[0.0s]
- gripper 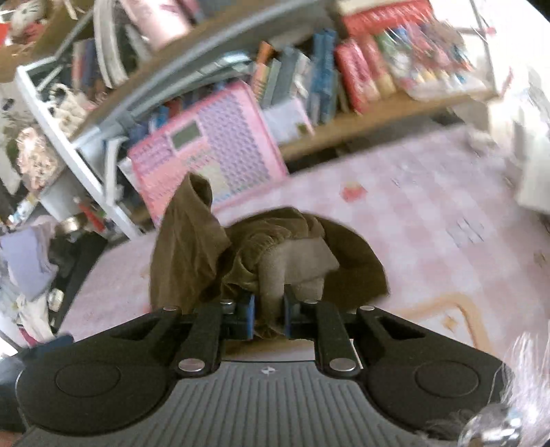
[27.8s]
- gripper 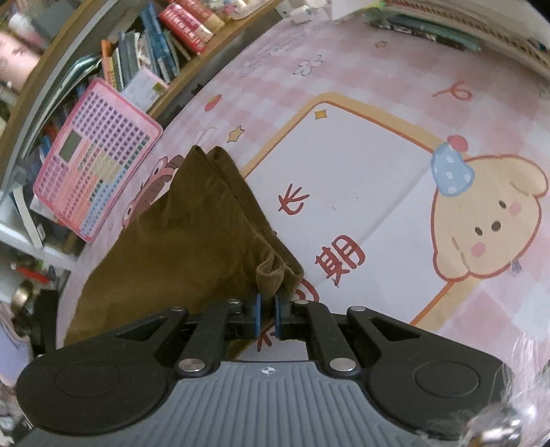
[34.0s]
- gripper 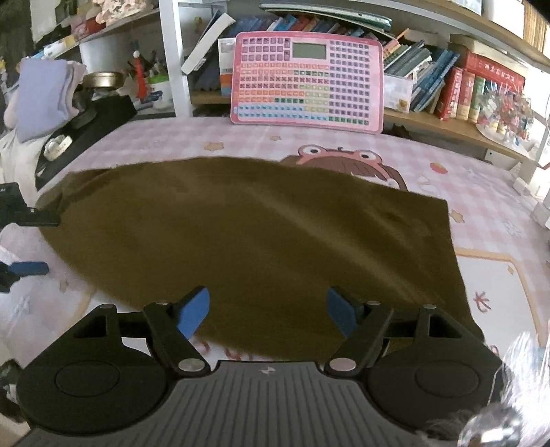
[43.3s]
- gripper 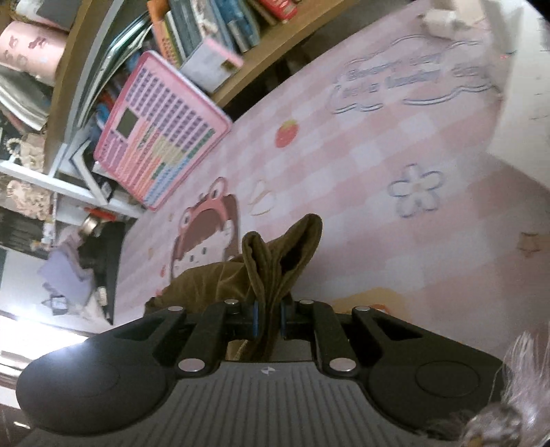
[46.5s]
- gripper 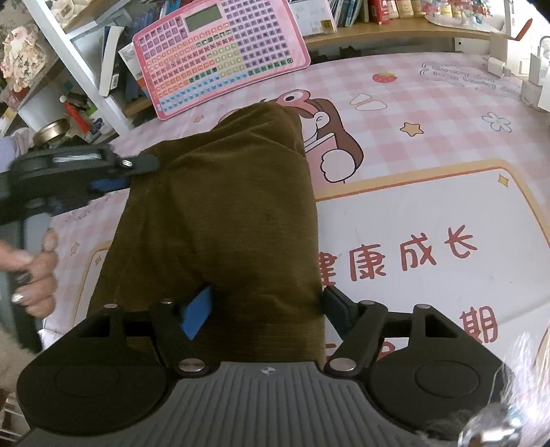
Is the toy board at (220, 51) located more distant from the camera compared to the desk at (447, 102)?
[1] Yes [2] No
[1] Yes
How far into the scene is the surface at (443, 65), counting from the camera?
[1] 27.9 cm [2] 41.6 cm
[1] 27.9 cm
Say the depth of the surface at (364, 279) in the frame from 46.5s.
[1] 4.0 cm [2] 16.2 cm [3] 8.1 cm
[2] 16.2 cm
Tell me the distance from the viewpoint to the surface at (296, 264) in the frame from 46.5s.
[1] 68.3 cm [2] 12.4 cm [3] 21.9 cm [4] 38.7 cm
[2] 12.4 cm
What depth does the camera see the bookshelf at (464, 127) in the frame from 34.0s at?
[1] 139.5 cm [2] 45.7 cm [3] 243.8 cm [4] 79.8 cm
[2] 45.7 cm
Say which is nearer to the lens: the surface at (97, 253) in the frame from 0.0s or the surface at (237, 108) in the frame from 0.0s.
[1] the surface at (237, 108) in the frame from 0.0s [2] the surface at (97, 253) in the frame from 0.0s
[1] the surface at (237, 108) in the frame from 0.0s
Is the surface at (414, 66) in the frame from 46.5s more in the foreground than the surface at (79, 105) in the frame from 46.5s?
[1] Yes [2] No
[1] Yes
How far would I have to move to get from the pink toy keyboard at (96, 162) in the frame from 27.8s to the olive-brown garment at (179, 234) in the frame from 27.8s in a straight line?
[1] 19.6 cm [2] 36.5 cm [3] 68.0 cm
[2] 36.5 cm
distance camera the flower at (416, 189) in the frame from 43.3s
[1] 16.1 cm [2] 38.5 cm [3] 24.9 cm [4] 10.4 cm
[1] 16.1 cm
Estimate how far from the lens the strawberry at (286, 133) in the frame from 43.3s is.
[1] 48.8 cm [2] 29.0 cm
[2] 29.0 cm
